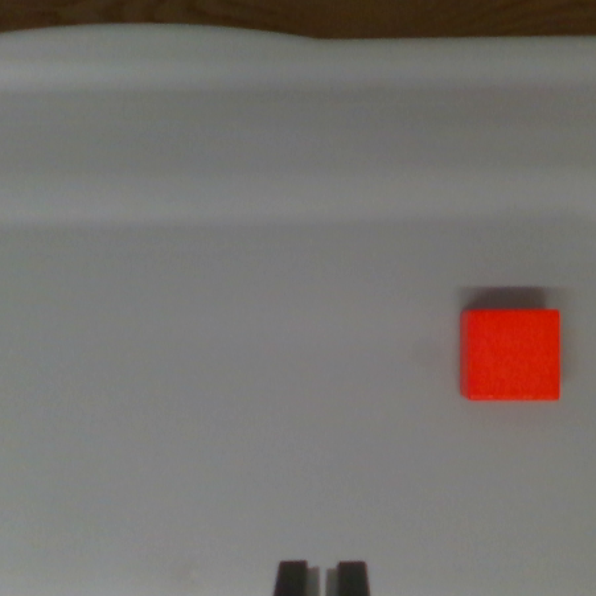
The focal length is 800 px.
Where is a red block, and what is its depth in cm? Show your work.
Pixel: (509, 345)
Endpoints: (461, 354), (559, 354)
Size in pixels = 559 - 461 = 98 px
Real size ~ 4.7 cm
Distance = focal length * real size / size in pixels = 800 * 4.7 / 98 = 38.4 cm
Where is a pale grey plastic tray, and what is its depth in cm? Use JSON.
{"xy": [194, 253], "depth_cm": 41.0}
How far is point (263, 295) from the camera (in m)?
0.411
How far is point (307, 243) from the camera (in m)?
0.413
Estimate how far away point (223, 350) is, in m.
0.410
